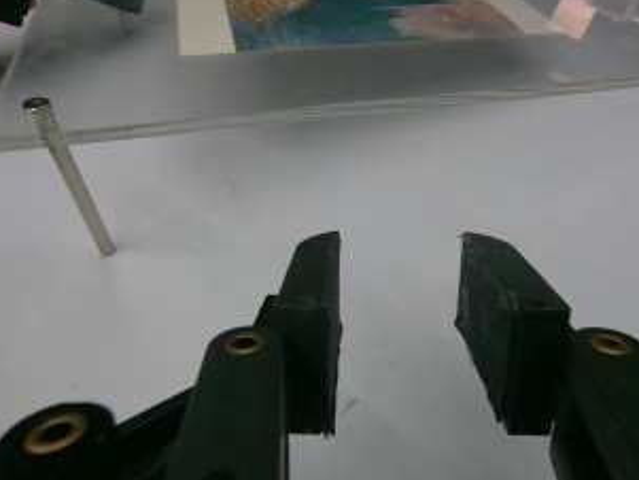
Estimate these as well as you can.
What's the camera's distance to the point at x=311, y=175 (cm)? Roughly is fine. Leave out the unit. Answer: 22
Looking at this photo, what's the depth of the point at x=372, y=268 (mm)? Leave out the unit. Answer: 177
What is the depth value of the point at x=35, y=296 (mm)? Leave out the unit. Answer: 197
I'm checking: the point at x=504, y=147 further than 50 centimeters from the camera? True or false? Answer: False.
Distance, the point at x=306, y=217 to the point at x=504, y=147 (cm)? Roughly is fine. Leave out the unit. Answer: 10
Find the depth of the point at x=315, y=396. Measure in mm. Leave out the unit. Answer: 77
